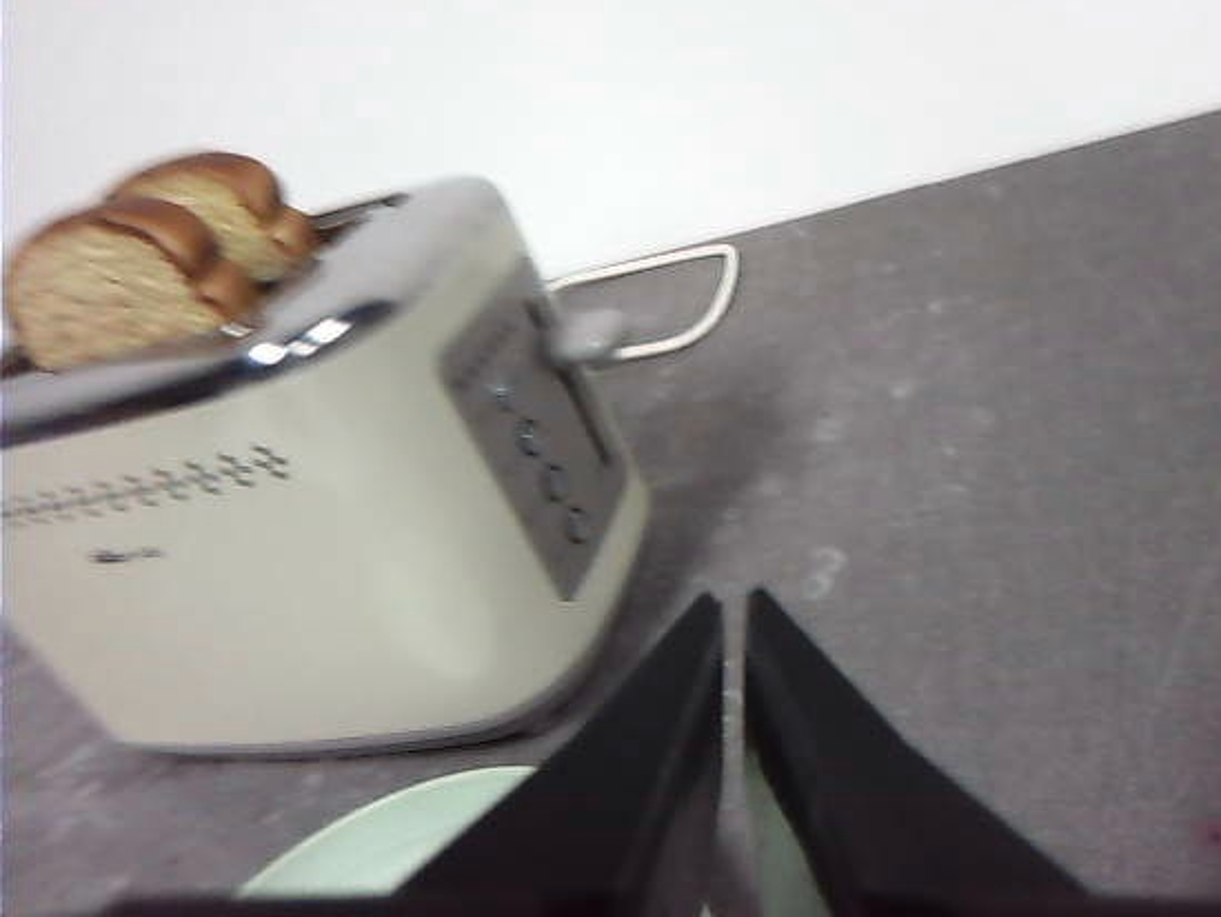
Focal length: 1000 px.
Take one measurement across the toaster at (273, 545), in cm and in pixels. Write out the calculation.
True span ≈ 24.2 cm
Opposite edges: (47, 660), (592, 384)
Apparent span = √((592 − 47)² + (660 − 384)²) = 611 px
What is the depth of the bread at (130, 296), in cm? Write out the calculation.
True span ≈ 4.9 cm
Opposite edges: (106, 205), (144, 346)
Apparent span = √((144 − 106)² + (346 − 205)²) = 146 px
Distance = focal length × true span / apparent span = 1000 × 4.9 / 146 = 33.6 cm
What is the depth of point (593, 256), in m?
0.814
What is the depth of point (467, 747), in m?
0.390
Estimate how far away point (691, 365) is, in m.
0.612
